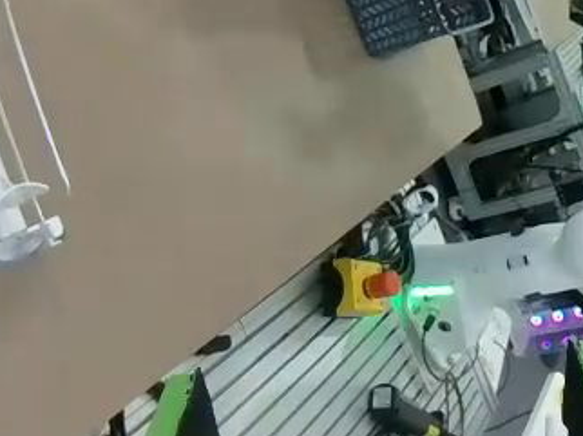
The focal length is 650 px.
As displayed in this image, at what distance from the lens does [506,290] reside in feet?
3.253

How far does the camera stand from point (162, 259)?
1.834 feet

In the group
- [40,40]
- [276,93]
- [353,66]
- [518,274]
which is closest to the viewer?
[40,40]

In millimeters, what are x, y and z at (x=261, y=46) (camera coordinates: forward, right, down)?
(718, -36, -192)

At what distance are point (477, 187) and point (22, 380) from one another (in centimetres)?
290.6

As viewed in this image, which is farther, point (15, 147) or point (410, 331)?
point (410, 331)

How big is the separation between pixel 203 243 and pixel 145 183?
8.0cm

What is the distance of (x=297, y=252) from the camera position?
69.7 centimetres

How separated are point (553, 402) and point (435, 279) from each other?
1.486 ft

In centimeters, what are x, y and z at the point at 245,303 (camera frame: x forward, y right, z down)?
(62.3, -4.5, 8.1)

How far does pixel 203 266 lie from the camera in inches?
23.33

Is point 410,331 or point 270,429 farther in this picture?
point 410,331

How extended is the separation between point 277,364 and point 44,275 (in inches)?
16.83

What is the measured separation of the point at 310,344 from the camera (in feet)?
2.916

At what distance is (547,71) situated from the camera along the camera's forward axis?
2746 mm

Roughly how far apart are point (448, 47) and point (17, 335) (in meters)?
0.929

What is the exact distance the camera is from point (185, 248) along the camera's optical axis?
1.905 ft

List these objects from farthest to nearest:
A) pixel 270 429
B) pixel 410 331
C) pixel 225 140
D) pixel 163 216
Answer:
pixel 410 331, pixel 270 429, pixel 225 140, pixel 163 216

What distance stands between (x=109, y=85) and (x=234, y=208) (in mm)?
173

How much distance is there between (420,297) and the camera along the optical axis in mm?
1051

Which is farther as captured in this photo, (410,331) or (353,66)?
(410,331)

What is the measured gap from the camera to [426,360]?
1.069m

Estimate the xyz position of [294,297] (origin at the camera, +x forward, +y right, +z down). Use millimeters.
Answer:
(888, 2, 109)
